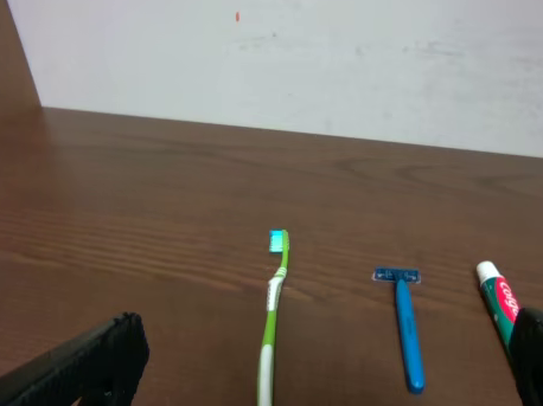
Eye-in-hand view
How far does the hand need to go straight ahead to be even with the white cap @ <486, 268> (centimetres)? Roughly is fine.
That'd be 21 centimetres.

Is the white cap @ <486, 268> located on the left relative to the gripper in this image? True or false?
False

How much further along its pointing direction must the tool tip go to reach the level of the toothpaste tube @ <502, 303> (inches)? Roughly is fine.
The toothpaste tube @ <502, 303> is 6 inches ahead.

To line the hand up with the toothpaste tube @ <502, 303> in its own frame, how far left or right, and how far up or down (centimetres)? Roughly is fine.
Go 15 centimetres right and 14 centimetres down.

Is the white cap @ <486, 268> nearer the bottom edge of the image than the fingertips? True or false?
False.

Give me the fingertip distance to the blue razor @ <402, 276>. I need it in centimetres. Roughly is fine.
26 centimetres, roughly.

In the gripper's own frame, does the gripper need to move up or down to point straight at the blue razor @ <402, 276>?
For pointing at the blue razor @ <402, 276>, the required vertical shift in the gripper's own frame is down.

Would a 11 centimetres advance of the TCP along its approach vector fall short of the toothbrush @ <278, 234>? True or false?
True

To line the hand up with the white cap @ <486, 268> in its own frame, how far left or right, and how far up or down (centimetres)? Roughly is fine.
To line the gripper up with the white cap @ <486, 268> in its own frame, it should move 15 centimetres right and 14 centimetres down.

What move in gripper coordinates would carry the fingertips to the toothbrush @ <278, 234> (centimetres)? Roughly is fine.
The gripper should go 4 centimetres left, 14 centimetres down and 26 centimetres forward.

